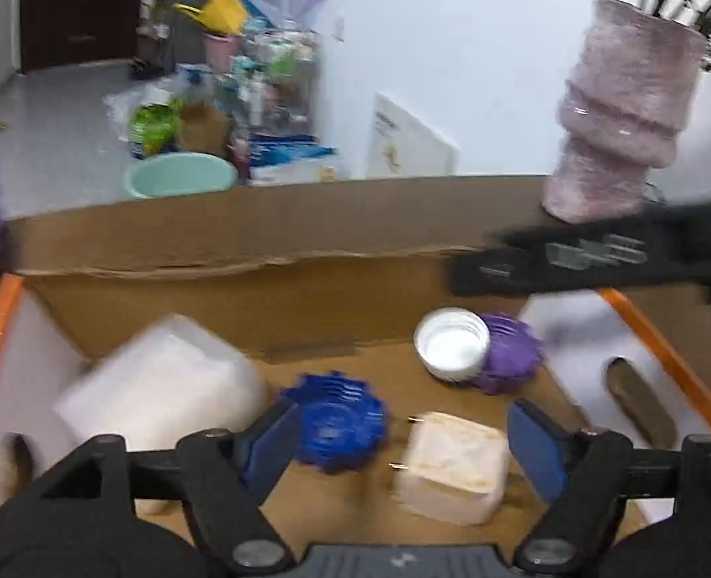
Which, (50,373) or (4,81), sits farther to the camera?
(4,81)

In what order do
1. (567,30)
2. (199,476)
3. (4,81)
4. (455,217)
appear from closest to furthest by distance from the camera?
(199,476) < (455,217) < (567,30) < (4,81)

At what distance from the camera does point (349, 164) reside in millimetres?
1608

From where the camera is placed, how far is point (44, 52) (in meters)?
3.329

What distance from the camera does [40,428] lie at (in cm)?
18.7

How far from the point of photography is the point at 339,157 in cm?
167.0

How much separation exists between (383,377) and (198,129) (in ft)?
6.533

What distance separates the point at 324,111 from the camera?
1.752 metres

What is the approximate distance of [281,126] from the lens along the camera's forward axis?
1882 mm

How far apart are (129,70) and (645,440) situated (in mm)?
4159

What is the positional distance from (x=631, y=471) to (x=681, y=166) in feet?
2.124

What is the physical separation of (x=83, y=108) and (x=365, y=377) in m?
3.274

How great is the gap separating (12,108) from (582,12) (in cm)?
357.7

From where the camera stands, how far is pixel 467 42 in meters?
0.981

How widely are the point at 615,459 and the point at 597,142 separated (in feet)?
1.375

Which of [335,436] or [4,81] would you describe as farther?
[4,81]

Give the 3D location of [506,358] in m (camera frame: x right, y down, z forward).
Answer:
(0.088, 0.041, 0.281)

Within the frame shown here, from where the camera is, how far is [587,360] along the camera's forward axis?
27.6cm

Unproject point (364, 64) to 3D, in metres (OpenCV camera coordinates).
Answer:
(0.016, -0.697, 1.436)

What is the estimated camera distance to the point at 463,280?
0.177 m

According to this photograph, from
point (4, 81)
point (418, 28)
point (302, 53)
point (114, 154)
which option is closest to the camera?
point (418, 28)

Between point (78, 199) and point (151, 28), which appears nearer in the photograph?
point (78, 199)

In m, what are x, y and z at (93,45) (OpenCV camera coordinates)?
(-2.339, -2.088, 3.513)
